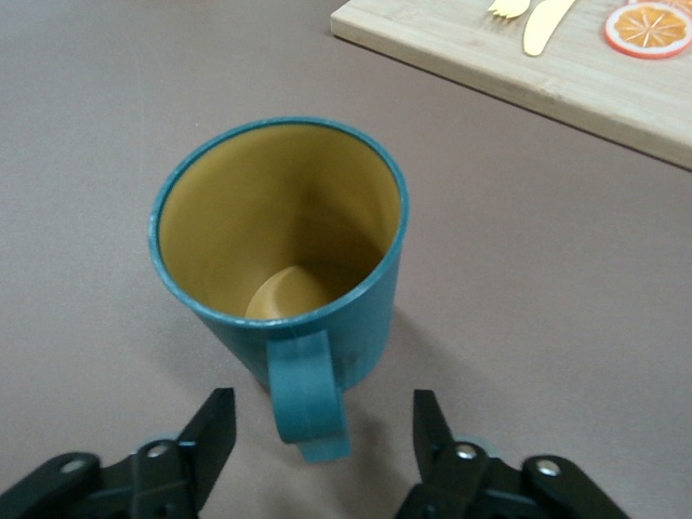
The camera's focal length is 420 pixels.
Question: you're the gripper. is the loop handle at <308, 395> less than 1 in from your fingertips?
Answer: Nope

